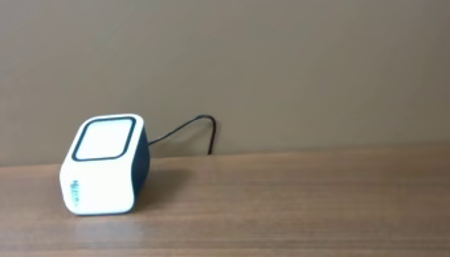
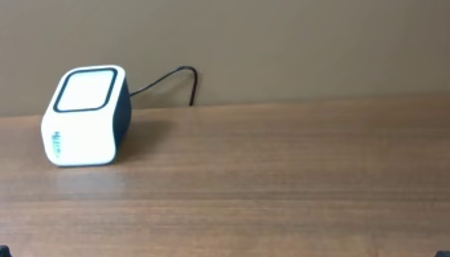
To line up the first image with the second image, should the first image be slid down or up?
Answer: up
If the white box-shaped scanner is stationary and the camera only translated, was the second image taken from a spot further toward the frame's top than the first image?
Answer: no
